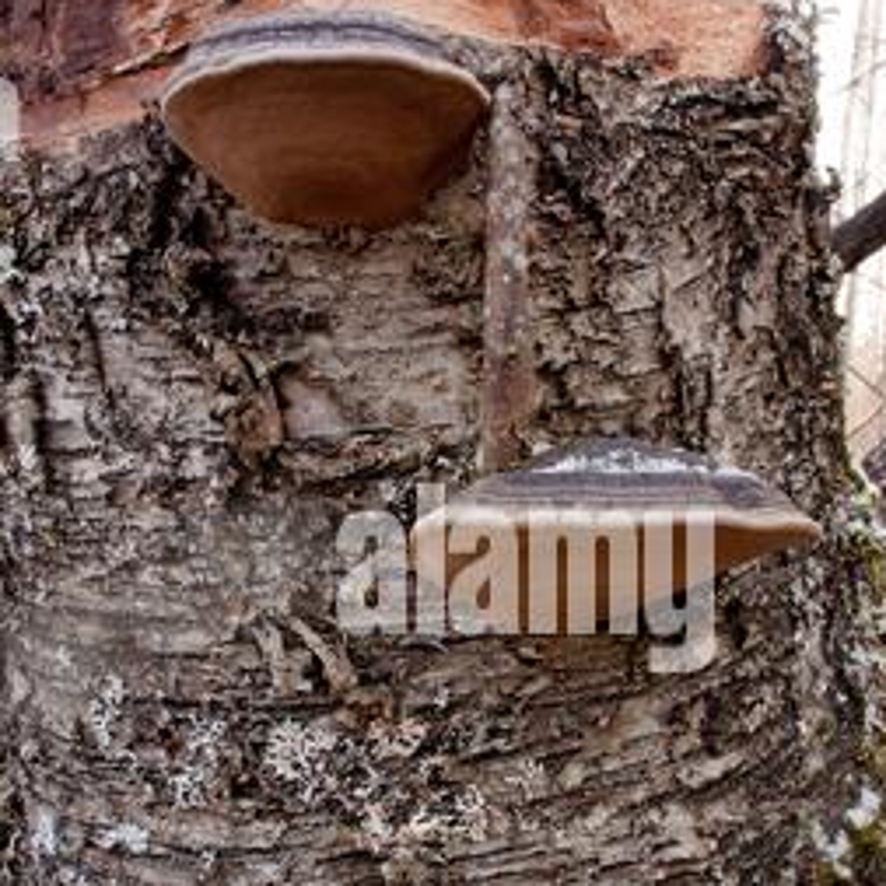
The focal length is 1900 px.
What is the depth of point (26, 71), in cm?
83.9
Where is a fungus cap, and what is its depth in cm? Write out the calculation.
Pixel: (604, 534)
Opposite edges: (414, 558), (803, 513)
Apparent size = √((803 - 414)² + (558 - 513)²) = 392 px
Actual size ≈ 14.4 cm
Distance = focal length · actual size / apparent size = 1900 · 14.4 / 392 = 69.8 cm
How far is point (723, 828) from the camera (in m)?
0.883
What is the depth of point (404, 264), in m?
0.808
